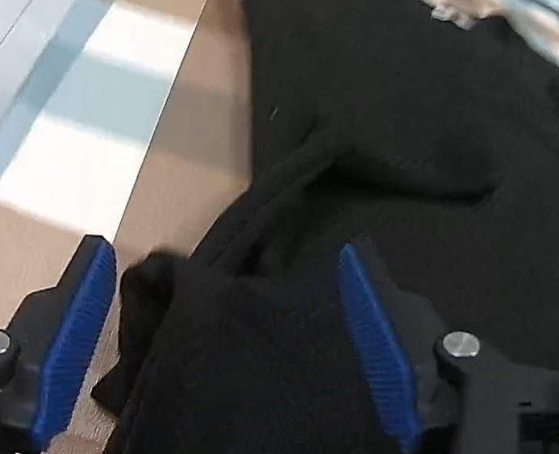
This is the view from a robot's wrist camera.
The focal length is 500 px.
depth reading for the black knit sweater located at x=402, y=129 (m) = 0.34
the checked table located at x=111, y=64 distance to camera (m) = 0.31
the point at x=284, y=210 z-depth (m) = 0.26
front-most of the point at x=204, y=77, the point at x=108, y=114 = point at x=108, y=114
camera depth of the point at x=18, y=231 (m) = 0.23
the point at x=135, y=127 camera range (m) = 0.29
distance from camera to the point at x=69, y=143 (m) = 0.27
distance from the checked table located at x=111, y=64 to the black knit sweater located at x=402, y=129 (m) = 0.21
